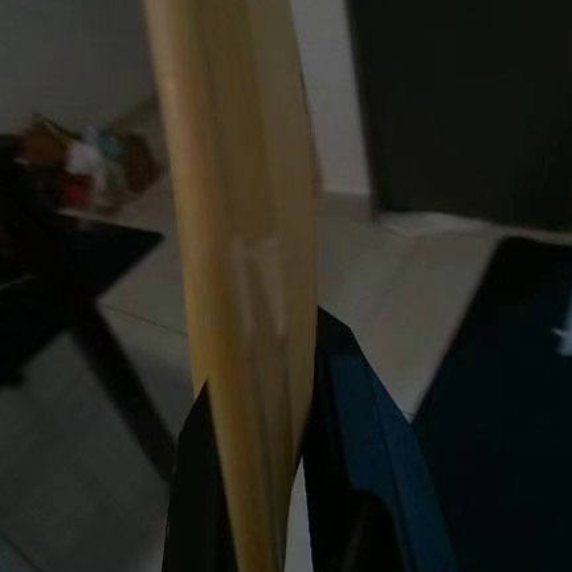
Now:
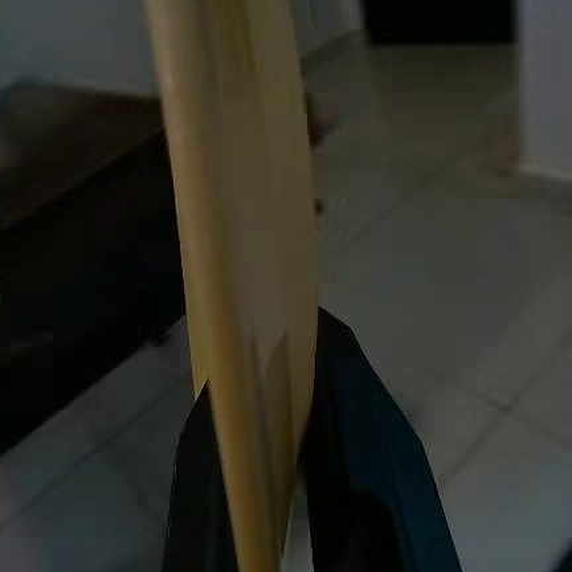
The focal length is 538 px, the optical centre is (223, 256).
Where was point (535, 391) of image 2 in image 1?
hidden
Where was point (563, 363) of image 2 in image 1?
[364, 336]
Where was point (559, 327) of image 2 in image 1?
[359, 309]
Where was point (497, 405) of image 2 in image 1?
hidden
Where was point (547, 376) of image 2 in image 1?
hidden
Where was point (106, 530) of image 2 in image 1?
out of view
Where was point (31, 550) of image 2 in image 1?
out of view
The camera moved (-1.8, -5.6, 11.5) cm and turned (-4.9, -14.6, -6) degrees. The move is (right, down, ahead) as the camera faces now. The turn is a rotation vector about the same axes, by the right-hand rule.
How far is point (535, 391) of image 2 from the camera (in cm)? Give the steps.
Same point in image 1: hidden, so can't triangulate
Depth ~ 81.7 cm
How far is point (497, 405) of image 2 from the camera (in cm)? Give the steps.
Same point in image 1: hidden, so can't triangulate
Depth ~ 82.1 cm
